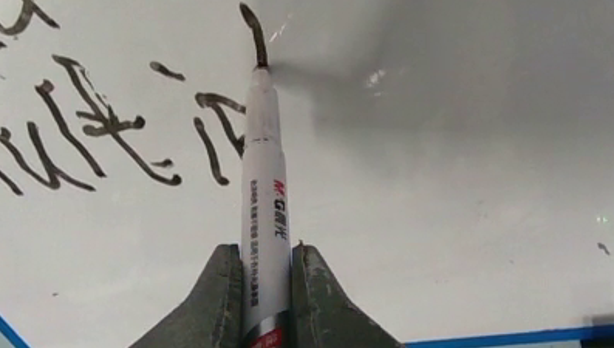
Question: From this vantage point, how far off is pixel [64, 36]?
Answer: about 16.9 cm

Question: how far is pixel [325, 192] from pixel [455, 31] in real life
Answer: about 6.1 cm

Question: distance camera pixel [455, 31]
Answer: about 15.7 cm

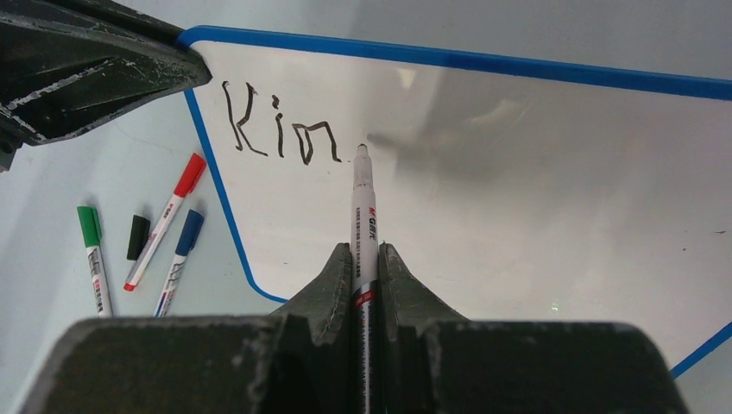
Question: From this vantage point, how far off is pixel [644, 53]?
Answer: about 30.4 cm

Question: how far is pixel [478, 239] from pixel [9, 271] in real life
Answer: about 45.8 cm

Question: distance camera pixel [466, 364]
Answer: about 3.4 cm

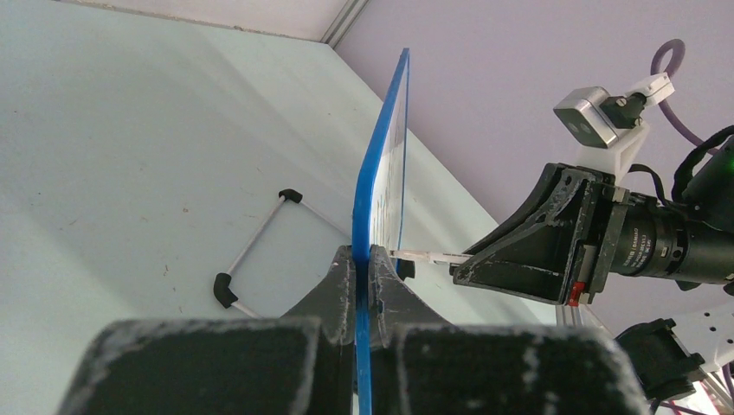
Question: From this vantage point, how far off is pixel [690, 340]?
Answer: about 46.2 cm

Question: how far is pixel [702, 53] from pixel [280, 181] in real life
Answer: about 70.8 cm

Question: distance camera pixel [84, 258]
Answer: about 22.4 cm

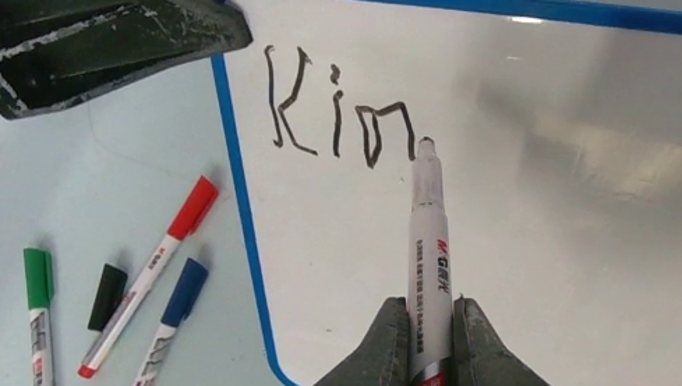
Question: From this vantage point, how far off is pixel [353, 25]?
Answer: about 20.7 cm

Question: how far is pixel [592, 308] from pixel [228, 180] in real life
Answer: about 25.5 cm

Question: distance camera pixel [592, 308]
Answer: about 21.8 cm

